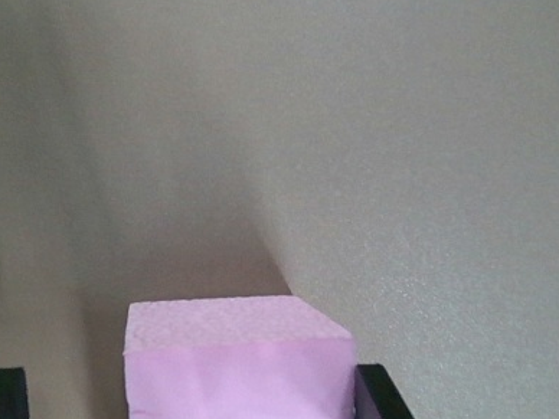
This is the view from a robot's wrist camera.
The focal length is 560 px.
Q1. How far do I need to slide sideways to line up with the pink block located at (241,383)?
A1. right 1.4cm

